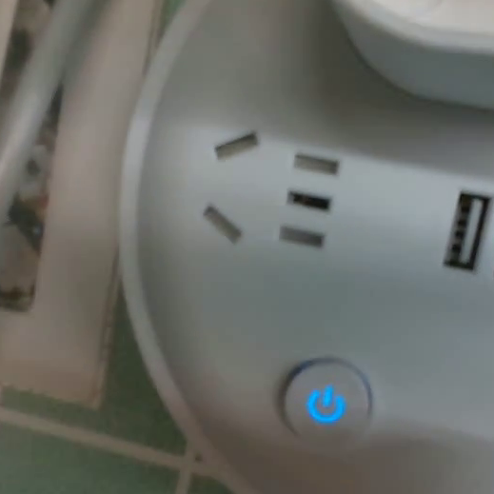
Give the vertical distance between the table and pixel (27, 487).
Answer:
0.0 inches.
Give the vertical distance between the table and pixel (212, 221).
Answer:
1.0 inches.
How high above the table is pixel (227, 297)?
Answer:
1.0 inches.
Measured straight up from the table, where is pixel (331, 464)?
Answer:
1.0 inches.
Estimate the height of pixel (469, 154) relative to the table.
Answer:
1.0 inches.
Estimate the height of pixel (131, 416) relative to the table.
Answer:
0.0 inches.
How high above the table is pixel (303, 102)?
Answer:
1.0 inches.
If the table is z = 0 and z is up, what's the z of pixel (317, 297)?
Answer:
1.0 inches.
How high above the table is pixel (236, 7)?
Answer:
0.9 inches.
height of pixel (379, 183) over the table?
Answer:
1.0 inches.
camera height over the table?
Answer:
6.8 inches.
